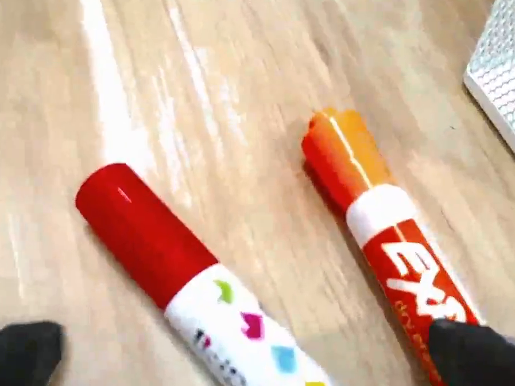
Input: Set the gripper width for the red cap located at (144, 235): how wide is it? Report lengths in centimeters.
Output: around 1.6 cm
Input: Along the viewing direction, how far away is the red cap located at (144, 235)? Report lengths in centimeters.
Output: around 12.3 cm
Input: What's the depth to the whole orange marker located at (419, 286)? Report lengths in centimeters.
Output: around 12.9 cm
